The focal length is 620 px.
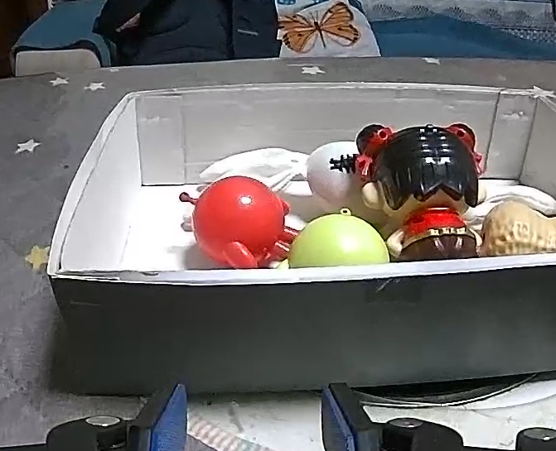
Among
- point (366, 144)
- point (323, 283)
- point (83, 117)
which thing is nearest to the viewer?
point (323, 283)

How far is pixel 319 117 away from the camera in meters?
0.396

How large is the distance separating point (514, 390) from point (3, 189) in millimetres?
367

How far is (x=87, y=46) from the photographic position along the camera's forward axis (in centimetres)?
122.8

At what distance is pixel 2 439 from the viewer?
0.243 meters

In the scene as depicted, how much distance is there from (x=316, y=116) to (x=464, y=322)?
7.62 inches

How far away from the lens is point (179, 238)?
1.192 feet

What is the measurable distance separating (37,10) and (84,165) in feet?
6.436

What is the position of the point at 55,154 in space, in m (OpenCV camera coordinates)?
(-0.177, -0.058, 0.470)

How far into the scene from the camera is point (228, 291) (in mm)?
227

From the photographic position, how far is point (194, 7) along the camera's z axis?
51.43 inches

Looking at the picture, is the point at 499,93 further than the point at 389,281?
Yes

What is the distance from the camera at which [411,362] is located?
258 mm

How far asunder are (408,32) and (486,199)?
5.026 feet

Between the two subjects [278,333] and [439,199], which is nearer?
[278,333]

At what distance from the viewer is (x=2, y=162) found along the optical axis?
461 millimetres

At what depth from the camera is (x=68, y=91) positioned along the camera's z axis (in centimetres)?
58.8

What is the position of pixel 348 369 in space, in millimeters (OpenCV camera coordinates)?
(30, 62, 258)

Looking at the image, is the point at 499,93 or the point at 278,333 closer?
the point at 278,333

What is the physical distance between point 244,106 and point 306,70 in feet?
0.786

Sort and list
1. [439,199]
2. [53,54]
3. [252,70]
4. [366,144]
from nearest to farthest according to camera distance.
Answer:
1. [439,199]
2. [366,144]
3. [252,70]
4. [53,54]

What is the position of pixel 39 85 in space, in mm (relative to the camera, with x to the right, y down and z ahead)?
(-252, -150, 608)

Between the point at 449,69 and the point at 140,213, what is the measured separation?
1.297 ft
